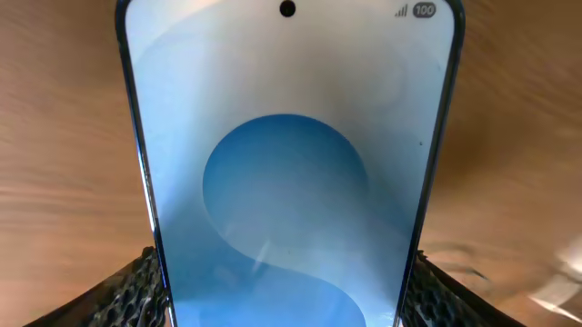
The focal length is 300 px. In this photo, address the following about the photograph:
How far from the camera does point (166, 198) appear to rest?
0.256 ft

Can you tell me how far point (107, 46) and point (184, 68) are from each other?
0.322 feet

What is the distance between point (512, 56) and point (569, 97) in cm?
8.6

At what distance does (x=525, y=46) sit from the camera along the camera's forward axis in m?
0.198

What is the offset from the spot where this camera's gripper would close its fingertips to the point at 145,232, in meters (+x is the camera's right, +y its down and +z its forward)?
(-0.099, 0.013, 0.105)

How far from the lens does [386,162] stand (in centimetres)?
7.3

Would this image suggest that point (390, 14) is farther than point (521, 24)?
No

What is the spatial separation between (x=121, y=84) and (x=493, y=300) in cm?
54.4

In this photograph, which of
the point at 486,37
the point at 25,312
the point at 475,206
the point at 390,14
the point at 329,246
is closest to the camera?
the point at 390,14

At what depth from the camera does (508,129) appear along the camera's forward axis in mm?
238

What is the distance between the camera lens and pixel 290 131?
71mm

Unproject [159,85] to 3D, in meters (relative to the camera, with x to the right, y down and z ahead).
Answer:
(-0.030, -0.018, 0.068)

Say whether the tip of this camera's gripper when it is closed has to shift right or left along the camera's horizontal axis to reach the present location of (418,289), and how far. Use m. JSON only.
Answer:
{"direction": "right", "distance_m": 0.033}

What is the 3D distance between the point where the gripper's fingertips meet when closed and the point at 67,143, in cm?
13.9

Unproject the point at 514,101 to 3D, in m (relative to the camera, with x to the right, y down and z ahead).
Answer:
(0.170, -0.048, 0.222)

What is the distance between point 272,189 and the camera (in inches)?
3.01

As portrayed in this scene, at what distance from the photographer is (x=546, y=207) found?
0.325m

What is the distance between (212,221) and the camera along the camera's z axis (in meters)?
0.080

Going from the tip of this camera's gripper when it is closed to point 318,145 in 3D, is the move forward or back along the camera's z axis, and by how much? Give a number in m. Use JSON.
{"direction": "back", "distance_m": 0.023}

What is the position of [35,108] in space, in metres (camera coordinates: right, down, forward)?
(-0.124, -0.027, 0.142)

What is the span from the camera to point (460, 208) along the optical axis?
28.2cm

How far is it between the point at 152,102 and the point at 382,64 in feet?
0.175

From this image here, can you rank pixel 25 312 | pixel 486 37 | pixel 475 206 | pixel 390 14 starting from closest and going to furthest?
pixel 390 14, pixel 486 37, pixel 25 312, pixel 475 206

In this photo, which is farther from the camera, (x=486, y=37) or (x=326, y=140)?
(x=486, y=37)

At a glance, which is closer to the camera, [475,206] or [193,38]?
[193,38]

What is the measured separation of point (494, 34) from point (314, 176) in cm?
18.7

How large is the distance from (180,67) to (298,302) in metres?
0.073
